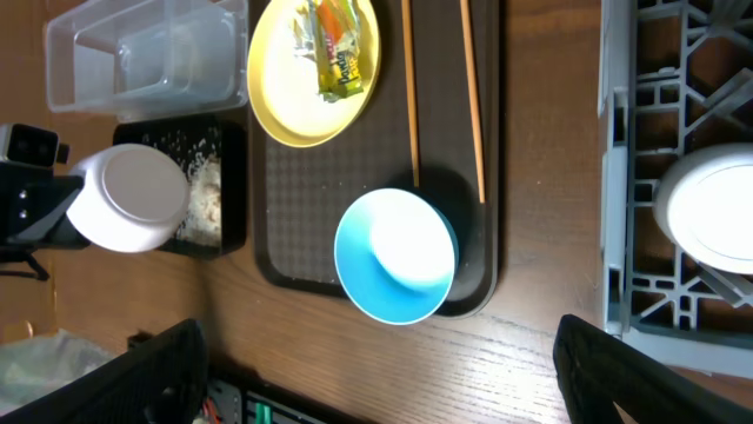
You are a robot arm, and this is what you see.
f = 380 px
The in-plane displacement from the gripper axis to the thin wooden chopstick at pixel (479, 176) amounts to 9.1 cm right and 4.0 cm down.
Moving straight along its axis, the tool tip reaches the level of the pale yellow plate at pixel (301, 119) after 37.0 cm.
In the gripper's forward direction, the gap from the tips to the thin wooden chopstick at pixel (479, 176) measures 24.5 cm.
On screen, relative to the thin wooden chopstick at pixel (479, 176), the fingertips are lower.
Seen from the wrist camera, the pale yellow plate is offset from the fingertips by 8.4 cm left.
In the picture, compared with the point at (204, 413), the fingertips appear higher.
